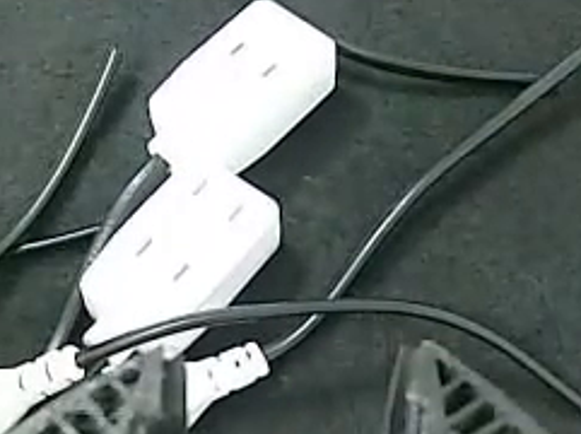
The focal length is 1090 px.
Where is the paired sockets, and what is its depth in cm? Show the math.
Position in the image: (237, 83)
Edge pixels: (166, 159), (313, 27)
Apparent size = √((313 - 166)² + (159 - 27)²) = 198 px
True size ≈ 5.4 cm
Depth = focal length × true size / apparent size = 1090 × 5.4 / 198 = 29.7 cm
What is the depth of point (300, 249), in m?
0.284
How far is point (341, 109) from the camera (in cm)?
30.4
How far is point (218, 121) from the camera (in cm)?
28.5
